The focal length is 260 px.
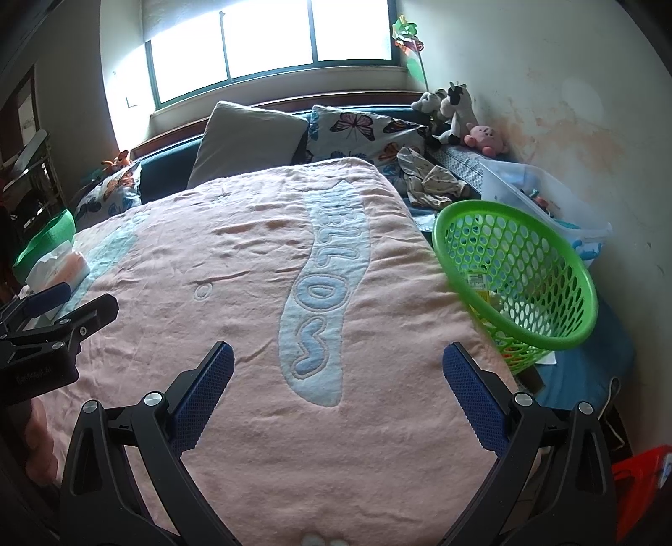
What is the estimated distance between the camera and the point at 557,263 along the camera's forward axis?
0.310m

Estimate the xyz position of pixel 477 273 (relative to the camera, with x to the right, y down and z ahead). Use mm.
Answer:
(240, 4, 401)

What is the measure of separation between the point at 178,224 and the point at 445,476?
536 mm

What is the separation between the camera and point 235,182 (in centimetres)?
54.3

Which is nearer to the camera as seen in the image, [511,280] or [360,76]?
[511,280]

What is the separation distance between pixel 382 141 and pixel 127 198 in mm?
1305

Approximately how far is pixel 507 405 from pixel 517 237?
408 millimetres

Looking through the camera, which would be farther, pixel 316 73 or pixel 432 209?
pixel 316 73

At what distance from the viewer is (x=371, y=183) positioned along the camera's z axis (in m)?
0.457

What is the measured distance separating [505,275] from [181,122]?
85.70 inches

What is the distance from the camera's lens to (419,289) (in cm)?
25.2

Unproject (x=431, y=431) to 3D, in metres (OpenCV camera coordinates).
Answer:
(0.068, 0.117, 0.153)

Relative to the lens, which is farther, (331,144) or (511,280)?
(331,144)

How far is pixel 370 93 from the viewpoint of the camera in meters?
1.346

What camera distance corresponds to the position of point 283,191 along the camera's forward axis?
18.44 inches

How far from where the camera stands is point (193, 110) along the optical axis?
1.449 metres

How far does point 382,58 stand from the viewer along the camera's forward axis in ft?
5.110

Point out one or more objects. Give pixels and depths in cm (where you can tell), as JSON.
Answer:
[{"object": "clear plastic bin", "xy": [542, 202]}, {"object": "green mesh basket", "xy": [517, 276]}, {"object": "pink blanket", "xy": [234, 269], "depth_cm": 30.6}]
